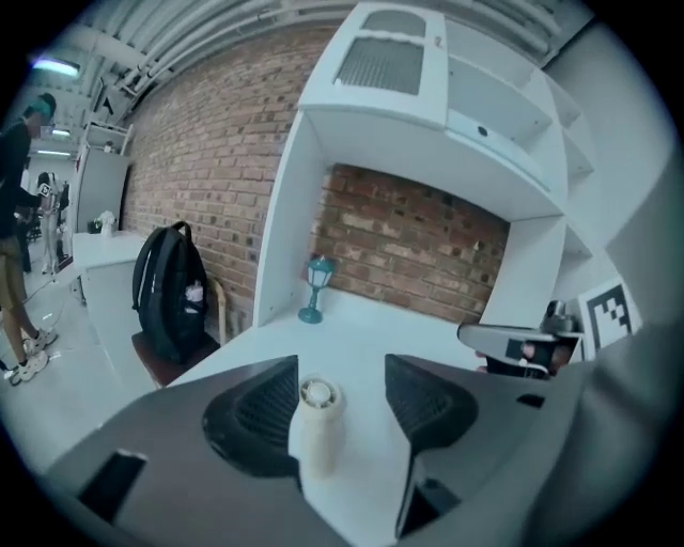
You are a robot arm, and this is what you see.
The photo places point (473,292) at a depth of 578 millimeters.
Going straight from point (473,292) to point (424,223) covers 364 millimeters.
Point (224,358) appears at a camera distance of 257 millimeters.
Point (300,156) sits 326 millimeters from the camera.
